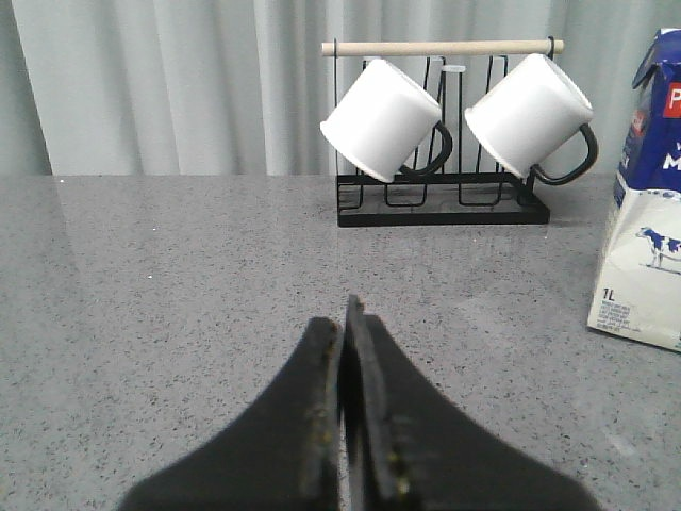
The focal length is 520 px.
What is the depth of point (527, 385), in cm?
34.1
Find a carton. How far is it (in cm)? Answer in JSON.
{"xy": [636, 292], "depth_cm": 36.2}
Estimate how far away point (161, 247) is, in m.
0.523
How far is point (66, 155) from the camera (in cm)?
71.2
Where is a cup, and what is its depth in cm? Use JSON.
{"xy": [386, 112], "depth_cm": 48.0}
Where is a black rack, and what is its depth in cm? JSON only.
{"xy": [479, 196], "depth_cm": 61.5}
